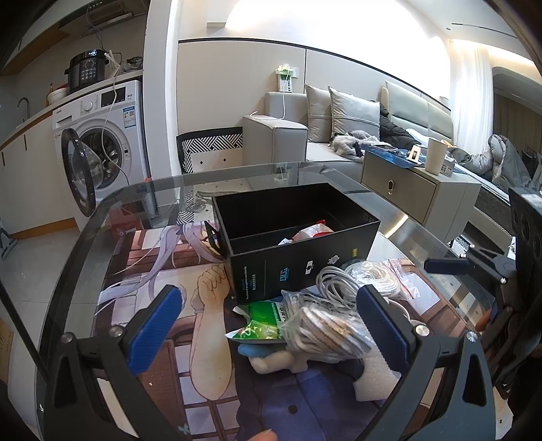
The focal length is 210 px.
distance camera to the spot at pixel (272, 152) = 96 cm.
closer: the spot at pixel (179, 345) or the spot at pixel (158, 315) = The spot at pixel (158, 315).
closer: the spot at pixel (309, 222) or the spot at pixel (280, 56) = The spot at pixel (309, 222).
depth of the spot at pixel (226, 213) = 28 cm.
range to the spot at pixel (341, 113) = 126 cm.
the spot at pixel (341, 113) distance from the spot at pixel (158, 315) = 155 cm.
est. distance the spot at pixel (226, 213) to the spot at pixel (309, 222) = 14 cm.
